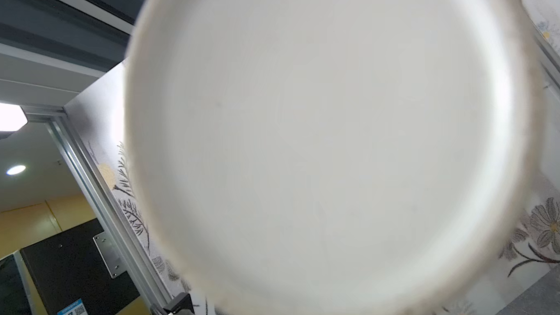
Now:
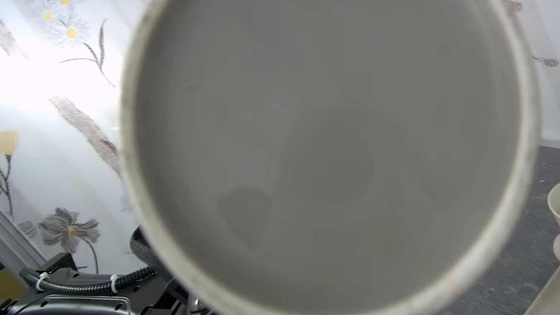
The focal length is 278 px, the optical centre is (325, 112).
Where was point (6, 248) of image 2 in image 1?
[143, 279]
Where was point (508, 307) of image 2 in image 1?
out of view
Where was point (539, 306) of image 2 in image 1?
out of view
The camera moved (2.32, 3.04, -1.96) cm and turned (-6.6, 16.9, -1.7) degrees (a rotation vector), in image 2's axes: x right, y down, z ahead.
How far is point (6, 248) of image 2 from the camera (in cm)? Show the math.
In image 1: (143, 279)
Lens distortion: small, but non-square pixels can throw off triangulation
Estimated depth ≈ 56.6 cm
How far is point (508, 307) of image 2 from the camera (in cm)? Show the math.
In image 1: out of view, so can't triangulate
Estimated depth ≈ 40.6 cm
